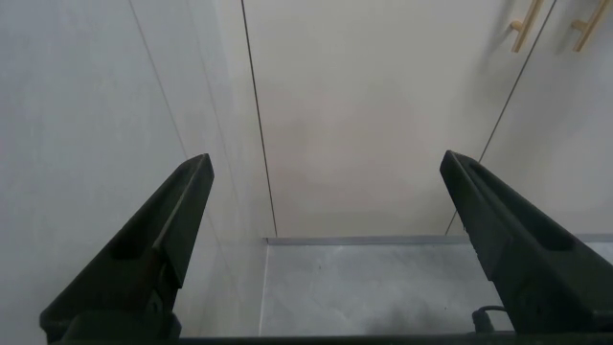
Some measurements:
Question: How far does the floor @ (364, 287) lie from the point of view of this shot?
A: 2089 millimetres
B: 1243 millimetres
C: 740 millimetres
Answer: C

Question: How far apart, point to point, are the spot at pixel (289, 39) and the floor @ (364, 287)?
A: 575 millimetres
B: 330 millimetres
Answer: A

Question: Tell me whether the spot at pixel (289, 39) is closer to the camera than the spot at pixel (27, 108).
A: Yes
B: No
Answer: B

Question: How far does the camera sit from the spot at pixel (36, 147)?
A: 71 millimetres
B: 37 millimetres
C: 138 millimetres
D: 19 millimetres
Answer: C

Question: Let me know whether the spot at pixel (363, 64) is farther from the camera than 600 millimetres.
A: Yes
B: No
Answer: B

Question: If I drew a straight line from the spot at pixel (56, 162) to the spot at pixel (36, 147), how long would it be?
Answer: 11 millimetres.

